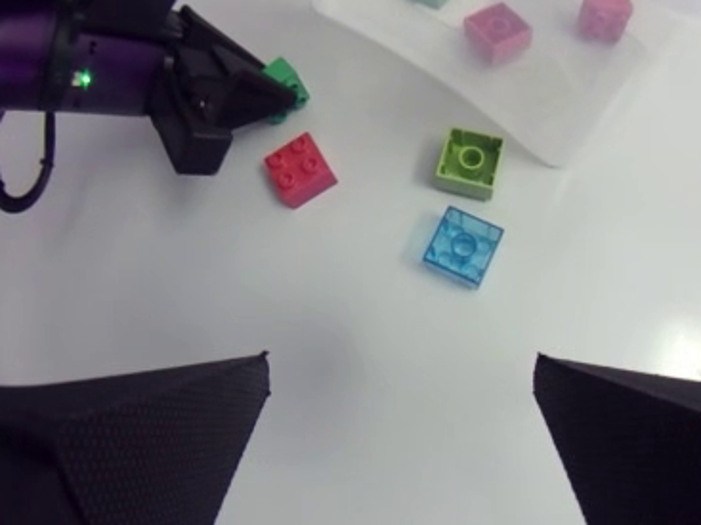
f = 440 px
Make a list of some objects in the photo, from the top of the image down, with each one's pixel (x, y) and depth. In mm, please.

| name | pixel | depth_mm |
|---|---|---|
| pink toy brick | [499, 35] | 244 |
| lime green toy brick | [281, 71] | 245 |
| lime green toy brick | [468, 163] | 238 |
| pink toy brick | [298, 172] | 240 |
| translucent blue toy brick | [463, 247] | 220 |

